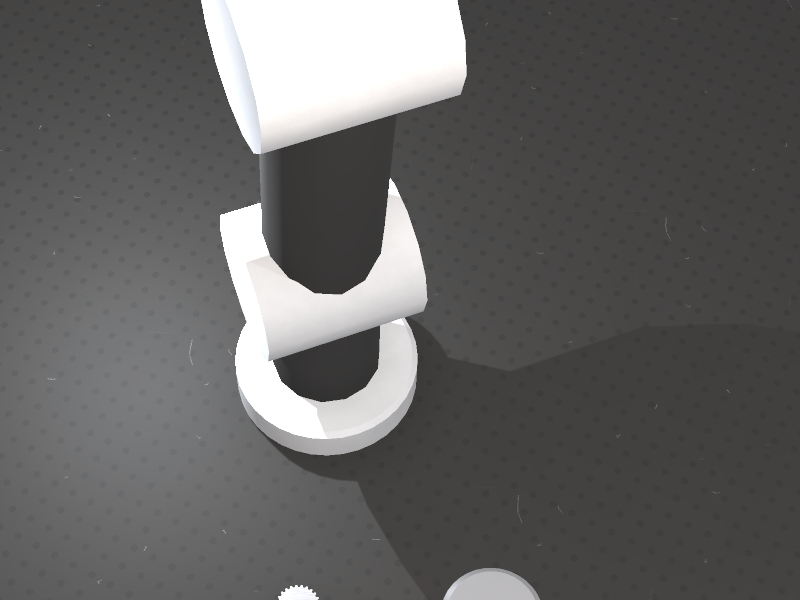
<question>Find the depth of point (x=305, y=354). (in meters) Use a full sentence.</question>
<answer>The photo places point (x=305, y=354) at a depth of 1.16 m.</answer>
<question>Is point (x=663, y=96) farther from the camera than point (x=279, y=439), or is it the other way around? Use a full sentence.</question>
<answer>Depth comparison of point (x=663, y=96) and point (x=279, y=439): the farther is point (x=663, y=96).</answer>
<question>Between point (x=317, y=214) and point (x=257, y=170), how much farther out is the latter in meters? Use a full sentence.</question>
<answer>The range offset of point (x=257, y=170) beyond point (x=317, y=214) is 0.39 m.</answer>
<question>Please tell me the depth of point (x=556, y=55) as seen from the camera. (in meters) Use a full sentence.</question>
<answer>The scene depth at point (x=556, y=55) is 1.43 m.</answer>
<question>What depth would a depth sensor at the camera report for point (x=333, y=533) in meters? Use a full sentence.</question>
<answer>Along the camera's viewing axis, point (x=333, y=533) is 1.20 m out.</answer>
